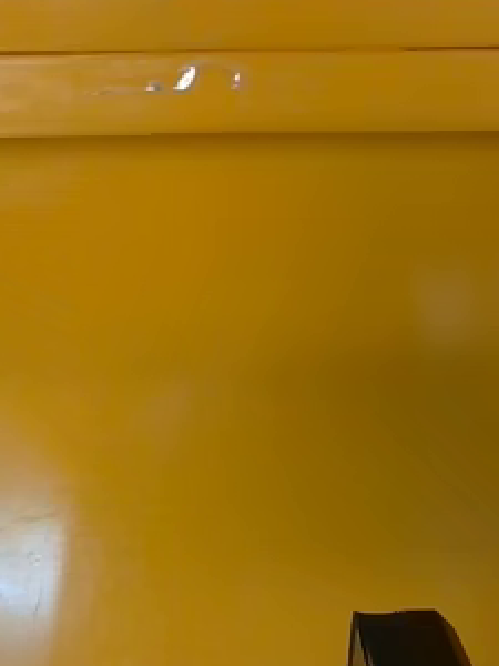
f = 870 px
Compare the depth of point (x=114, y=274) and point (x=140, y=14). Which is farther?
point (x=114, y=274)
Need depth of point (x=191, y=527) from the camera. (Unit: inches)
~10.6 inches
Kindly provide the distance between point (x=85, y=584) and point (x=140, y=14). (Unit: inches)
~7.3 inches
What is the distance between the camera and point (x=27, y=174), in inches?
~8.7 inches
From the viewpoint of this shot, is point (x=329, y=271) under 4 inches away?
nope
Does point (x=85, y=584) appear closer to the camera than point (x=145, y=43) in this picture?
nope
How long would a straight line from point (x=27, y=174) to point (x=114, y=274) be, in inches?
~1.4 inches
